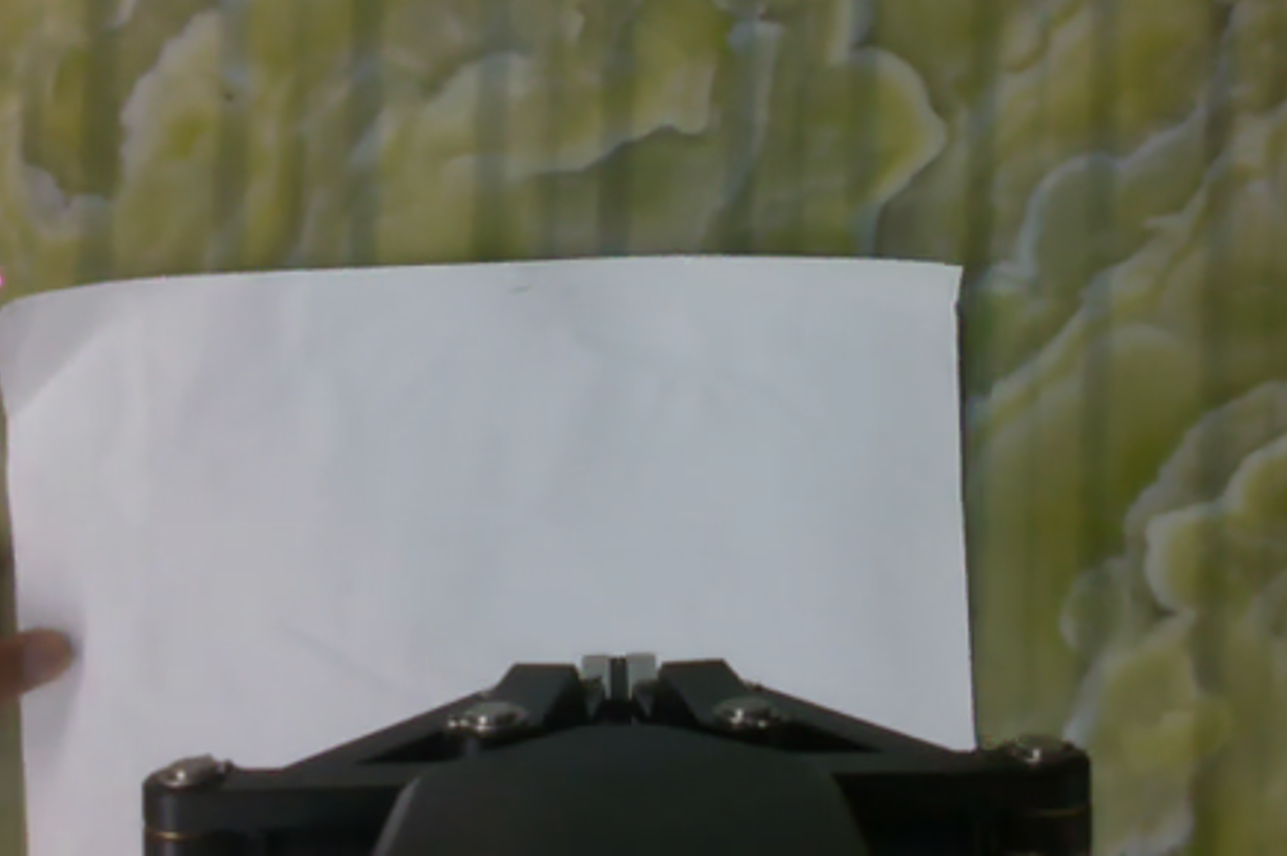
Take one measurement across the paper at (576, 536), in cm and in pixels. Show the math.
Actual span ≈ 29.6 cm
Edges: (14, 575), (960, 510)
Span in the image = √((960 - 14)² + (575 - 510)²) = 948 px
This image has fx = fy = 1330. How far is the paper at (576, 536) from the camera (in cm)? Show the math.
Distance = focal length × actual span / span in the image = 1330 × 29.6 / 948 = 41.5 cm
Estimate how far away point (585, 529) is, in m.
0.422
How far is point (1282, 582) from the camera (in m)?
0.444
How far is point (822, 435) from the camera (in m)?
0.430
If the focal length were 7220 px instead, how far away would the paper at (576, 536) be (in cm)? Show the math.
Distance = focal length × actual span / span in the image = 7220 × 29.6 / 948 = 225.4 cm
